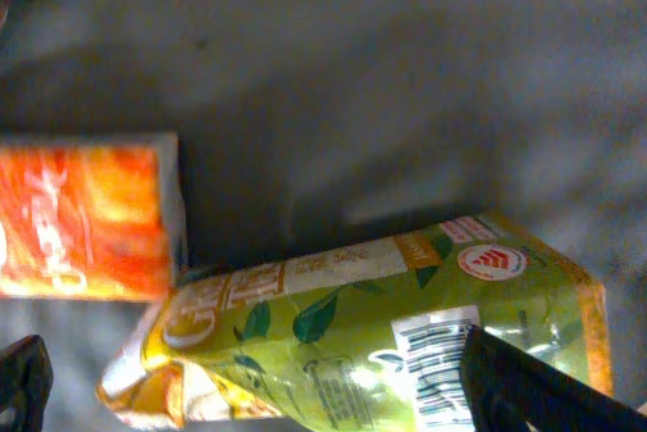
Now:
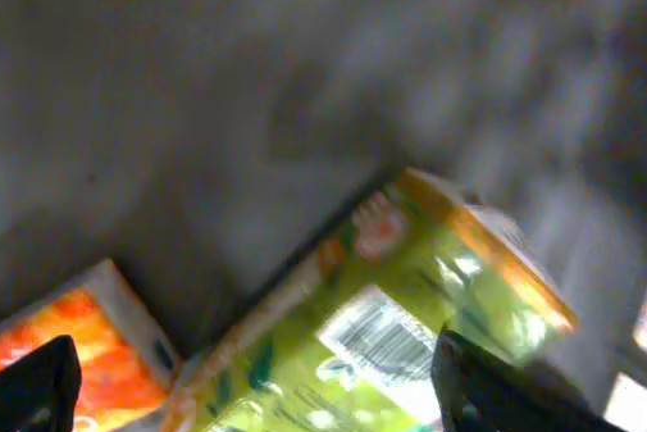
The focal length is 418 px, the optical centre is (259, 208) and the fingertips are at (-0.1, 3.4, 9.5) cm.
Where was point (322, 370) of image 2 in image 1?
[375, 356]
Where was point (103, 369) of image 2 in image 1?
[124, 237]
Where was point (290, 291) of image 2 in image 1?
[361, 262]
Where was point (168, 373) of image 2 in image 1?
[177, 270]
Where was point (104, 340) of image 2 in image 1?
[144, 210]
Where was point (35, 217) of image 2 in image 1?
[120, 50]
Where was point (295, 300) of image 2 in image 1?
[368, 274]
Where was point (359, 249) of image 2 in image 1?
[459, 262]
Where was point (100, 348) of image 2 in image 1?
[135, 216]
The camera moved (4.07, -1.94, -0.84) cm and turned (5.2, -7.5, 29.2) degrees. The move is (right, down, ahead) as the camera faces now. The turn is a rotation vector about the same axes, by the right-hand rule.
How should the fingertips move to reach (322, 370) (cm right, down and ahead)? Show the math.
In image 1: (375, 356)
Lens distortion: small
With the camera's turn undone = (375, 356) rotated by (-5.2, 7.5, -29.2) degrees = (513, 311)
Shift in x = 513 - 322 = 191 px
Pixels from centre = 513 - 259 = 254 px
Depth = (focal length * move right - pixels from centre * move ahead) / shift = (418 * 4.07 - 254 * (-0.84)) / 191 = (1701.26 - (-213.36)) / 191 = 1914.62 / 191 = 10.0 cm
Right of the camera = (x - centre x) * depth / focal length = (322 - 259) * 10.0 / 418 = 1.5 cm
Down from the camera = (y - centre y) * depth / focal length = (370 - 208) * 10.0 / 418 = 3.9 cm
From the fingertips = (right, down, depth) - fingertips = (1.5, 3.9, 10.0) - (-0.1, 3.4, 9.5) = (1.6, 0.5, 0.5) cm
Would closing now pinch that exact spot? yes
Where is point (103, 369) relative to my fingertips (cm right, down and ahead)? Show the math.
In image 1: (124, 237)
Lens distortion: small
With the camera's turn undone = (124, 237) rotated by (-5.2, 7.5, -29.2) degrees = (218, 321)
Shift in x = 218 - 103 = 115 px
Pixels from centre = 218 - 259 = -41 px
Depth = (focal length * move right - pixels from centre * move ahead) / shift = (418 * 4.07 - (-41) * (-0.84)) / 115 = (1701.26 - 34.44) / 115 = 1666.82 / 115 = 14.5 cm
Right of the camera = (x - centre x) * depth / focal length = (103 - 259) * 14.5 / 418 = -5.4 cm
Down from the camera = (y - centre y) * depth / focal length = (369 - 208) * 14.5 / 418 = 5.6 cm
From the fingertips = (right, down, depth) - fingertips = (-5.4, 5.6, 14.5) - (-0.1, 3.4, 9.5) = (-5.3, 2.2, 5.0) cm
Would closing now pinch that exact spot? no
